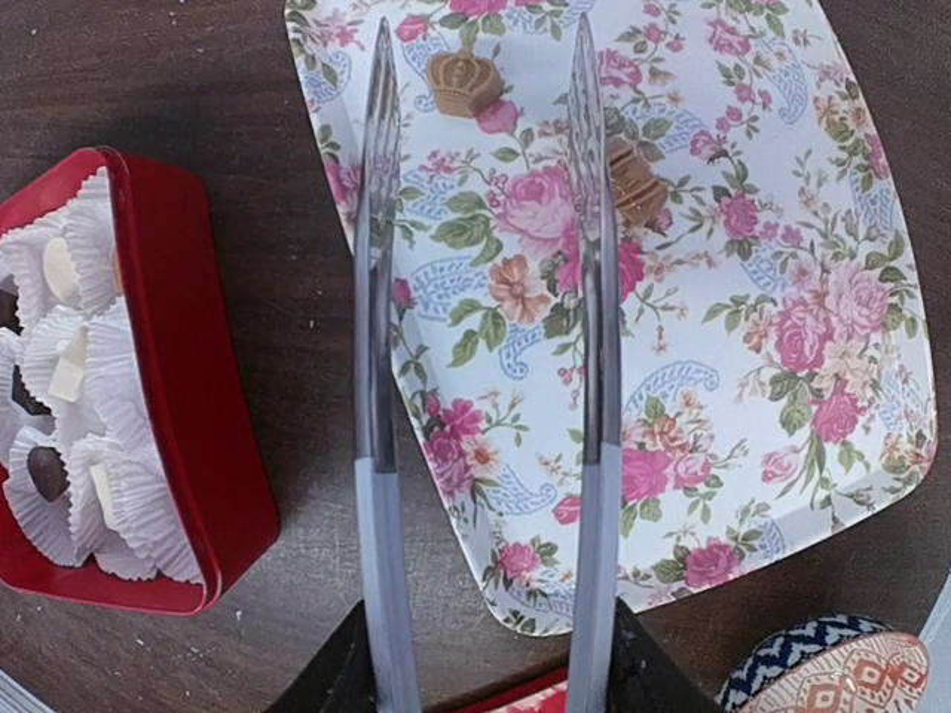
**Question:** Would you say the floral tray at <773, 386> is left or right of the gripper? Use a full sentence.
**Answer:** To bring the tool in line with the floral tray at <773, 386>, nudge it right.

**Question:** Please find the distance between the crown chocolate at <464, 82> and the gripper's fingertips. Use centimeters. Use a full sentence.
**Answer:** Measured at the fingertips, my distance to the crown chocolate at <464, 82> is 16.2 cm.

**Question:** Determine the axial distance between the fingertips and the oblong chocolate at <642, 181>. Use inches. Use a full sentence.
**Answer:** In the gripper's forward direction, the gap from the tips to the oblong chocolate at <642, 181> measures 4.1 in.

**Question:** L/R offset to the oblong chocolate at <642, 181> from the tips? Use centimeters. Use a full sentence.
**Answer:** The lateral move that lines the hand up with the oblong chocolate at <642, 181> is 5.1 cm to the right.

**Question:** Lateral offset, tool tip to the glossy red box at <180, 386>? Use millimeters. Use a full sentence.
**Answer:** The left/right displacement of the glossy red box at <180, 386> relative to the tool tip is 110 mm to the left.

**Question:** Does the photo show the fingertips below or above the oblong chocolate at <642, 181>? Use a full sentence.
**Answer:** The fingertips appear below the oblong chocolate at <642, 181> in the photo.

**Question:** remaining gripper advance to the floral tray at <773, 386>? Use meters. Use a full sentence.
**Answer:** The approach-axis offset between the TCP and the floral tray at <773, 386> is 0.095 m.

